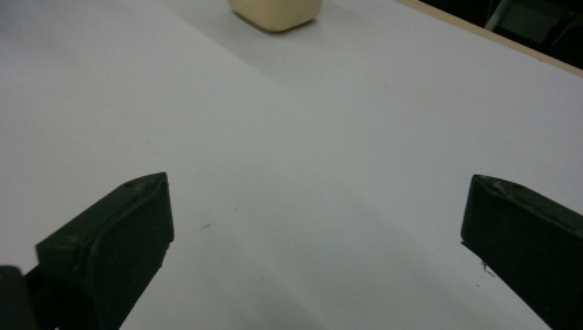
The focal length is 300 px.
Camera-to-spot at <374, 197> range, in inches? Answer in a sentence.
From the viewpoint of this photo, the spot at <374, 197> is 7.4 inches away.
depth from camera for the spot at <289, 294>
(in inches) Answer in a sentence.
The distance from the camera to the spot at <289, 294> is 5.7 inches.
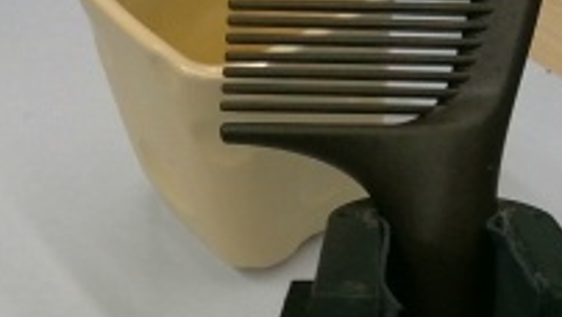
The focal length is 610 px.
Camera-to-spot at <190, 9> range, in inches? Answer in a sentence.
From the viewpoint of this photo, the spot at <190, 9> is 9.7 inches away.
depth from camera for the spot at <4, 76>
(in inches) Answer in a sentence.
The distance from the camera to the spot at <4, 76> is 13.5 inches.
